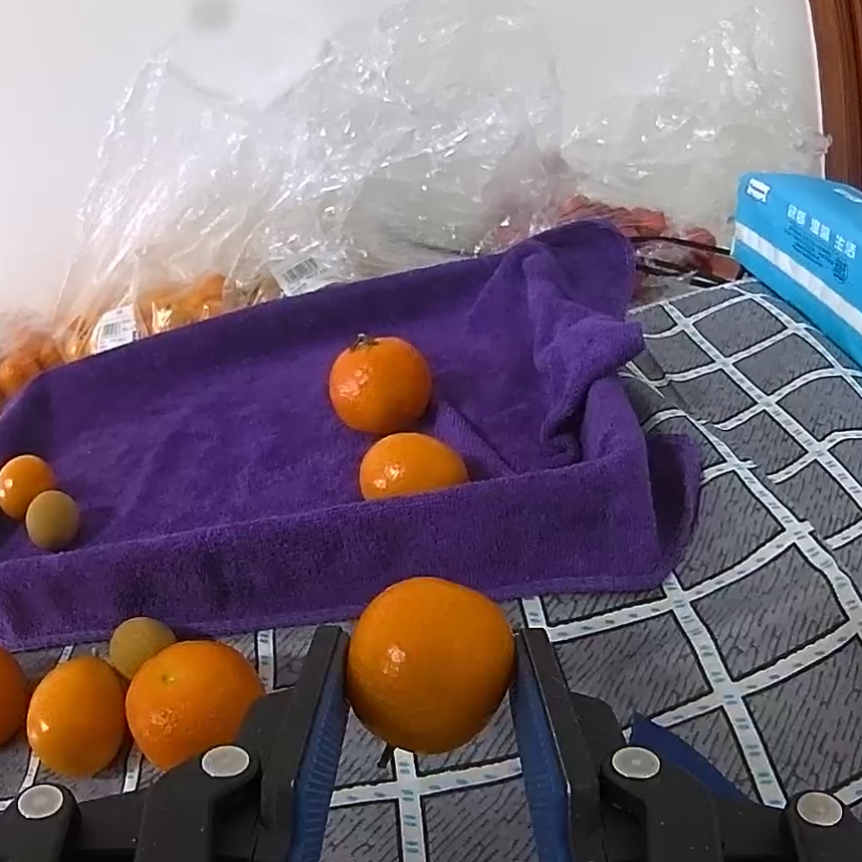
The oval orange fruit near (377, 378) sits 0.246 m from the camera.
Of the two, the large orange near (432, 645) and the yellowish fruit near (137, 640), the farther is the yellowish fruit.
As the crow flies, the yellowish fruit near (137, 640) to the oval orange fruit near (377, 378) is 0.136 m.
